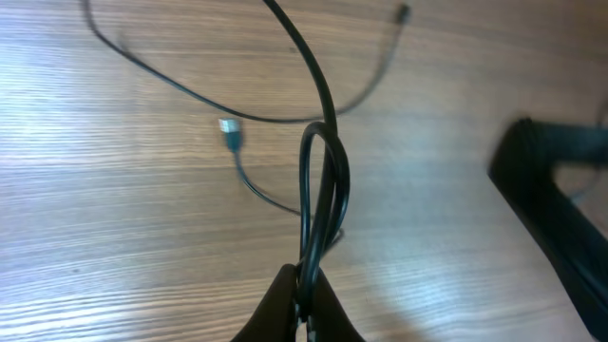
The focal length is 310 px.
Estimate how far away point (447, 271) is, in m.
0.42
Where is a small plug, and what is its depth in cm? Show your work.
Location: (229, 123)
Opposite edges: (228, 118), (235, 152)
Span in the image = sqrt((235 - 228)^2 + (152 - 118)^2) = 35 px
Real span ≈ 3.4 cm
Distance = focal length * real span / span in the image = 310 * 3.4 / 35 = 30.1 cm
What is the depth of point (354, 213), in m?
0.36
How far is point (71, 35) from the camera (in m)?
0.25
